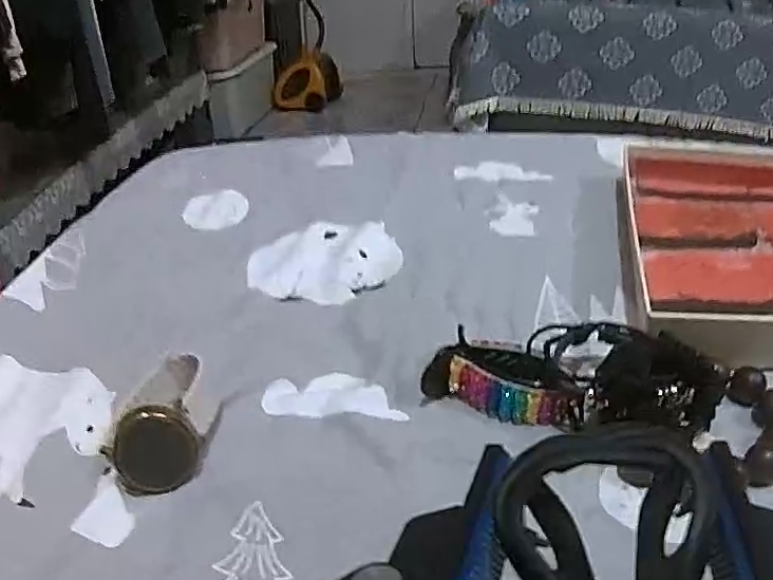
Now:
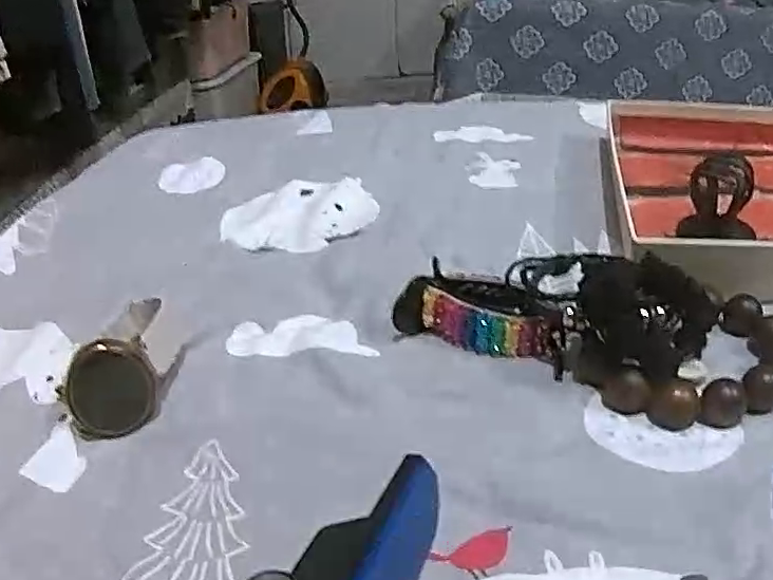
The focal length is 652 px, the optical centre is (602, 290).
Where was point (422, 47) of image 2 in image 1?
[438, 40]
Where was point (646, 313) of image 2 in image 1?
[660, 391]
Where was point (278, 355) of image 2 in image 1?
[312, 416]
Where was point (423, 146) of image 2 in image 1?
[443, 183]
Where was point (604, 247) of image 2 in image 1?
[620, 309]
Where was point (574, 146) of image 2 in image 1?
[592, 188]
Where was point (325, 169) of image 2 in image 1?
[348, 209]
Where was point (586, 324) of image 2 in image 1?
[605, 403]
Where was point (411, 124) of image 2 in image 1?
[430, 157]
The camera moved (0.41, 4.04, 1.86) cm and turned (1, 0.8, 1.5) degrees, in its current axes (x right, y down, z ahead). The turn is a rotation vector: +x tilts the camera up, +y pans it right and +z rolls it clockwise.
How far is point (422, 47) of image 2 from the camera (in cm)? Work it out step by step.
In image 1: (438, 40)
Lens distortion: too large to triangulate
Depth ≈ 332.0 cm
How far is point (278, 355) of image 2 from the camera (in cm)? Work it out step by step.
In image 1: (312, 416)
Lens distortion: too large to triangulate
Depth ≈ 26.9 cm
